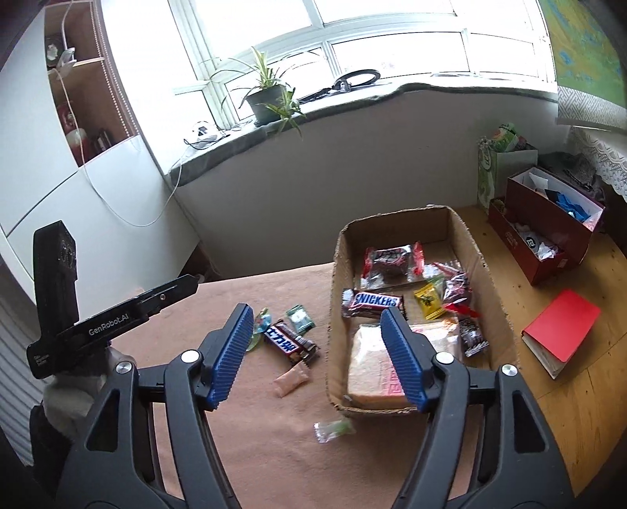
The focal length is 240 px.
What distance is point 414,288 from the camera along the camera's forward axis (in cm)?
29.8

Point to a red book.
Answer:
(560, 333)

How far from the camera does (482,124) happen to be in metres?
0.562

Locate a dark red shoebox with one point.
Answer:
(549, 231)

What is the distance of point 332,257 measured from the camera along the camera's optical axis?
94.5 centimetres

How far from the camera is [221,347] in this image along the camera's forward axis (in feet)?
0.262

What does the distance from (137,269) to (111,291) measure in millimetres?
126

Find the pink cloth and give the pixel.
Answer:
(251,443)

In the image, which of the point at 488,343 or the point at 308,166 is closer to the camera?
the point at 488,343

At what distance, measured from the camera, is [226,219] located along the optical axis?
86.7cm

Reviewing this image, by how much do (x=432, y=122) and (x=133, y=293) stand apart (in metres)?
1.042

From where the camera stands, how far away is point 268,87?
2.028ft

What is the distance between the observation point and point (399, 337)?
0.293 ft

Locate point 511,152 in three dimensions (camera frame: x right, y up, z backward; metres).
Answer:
(0.594, 0.285, -0.504)

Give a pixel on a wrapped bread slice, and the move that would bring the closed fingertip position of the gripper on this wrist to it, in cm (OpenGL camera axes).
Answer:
(370, 368), offset (5.2, -7.7, -7.2)

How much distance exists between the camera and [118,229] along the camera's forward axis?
559 millimetres

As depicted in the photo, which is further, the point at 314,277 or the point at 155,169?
the point at 155,169

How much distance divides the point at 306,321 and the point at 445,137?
679 mm

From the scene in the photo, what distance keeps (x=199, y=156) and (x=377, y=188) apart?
606mm

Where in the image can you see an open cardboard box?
[336, 309]

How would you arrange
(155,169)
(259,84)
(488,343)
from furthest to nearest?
1. (155,169)
2. (259,84)
3. (488,343)

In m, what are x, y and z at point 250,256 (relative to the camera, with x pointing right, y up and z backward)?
(-0.261, -0.036, -0.972)

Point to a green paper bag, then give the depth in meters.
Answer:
(498, 165), 0.537 meters
